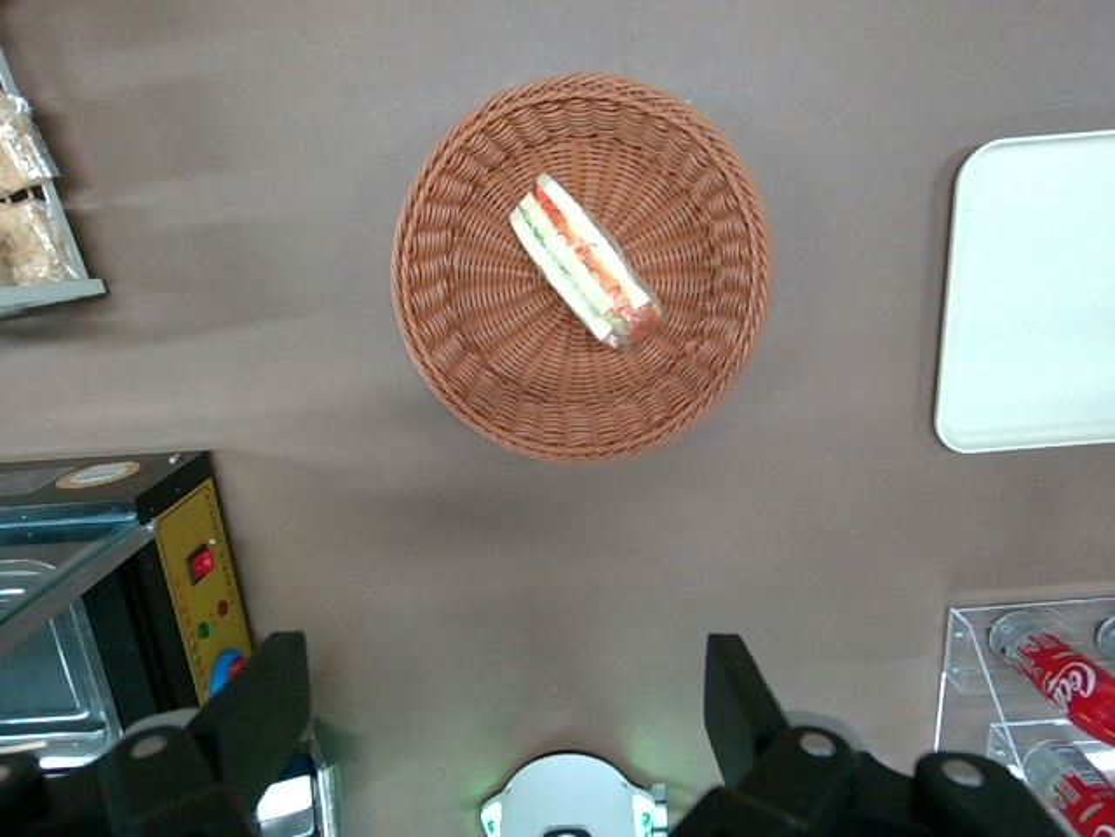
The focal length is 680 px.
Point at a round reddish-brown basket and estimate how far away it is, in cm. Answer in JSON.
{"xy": [471, 349], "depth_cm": 57.8}
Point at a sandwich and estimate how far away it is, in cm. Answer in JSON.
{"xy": [584, 262], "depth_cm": 47.6}
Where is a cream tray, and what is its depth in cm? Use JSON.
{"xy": [1037, 295], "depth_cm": 57.7}
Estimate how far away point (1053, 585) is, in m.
0.661
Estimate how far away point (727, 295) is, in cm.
54.8
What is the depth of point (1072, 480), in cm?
62.9
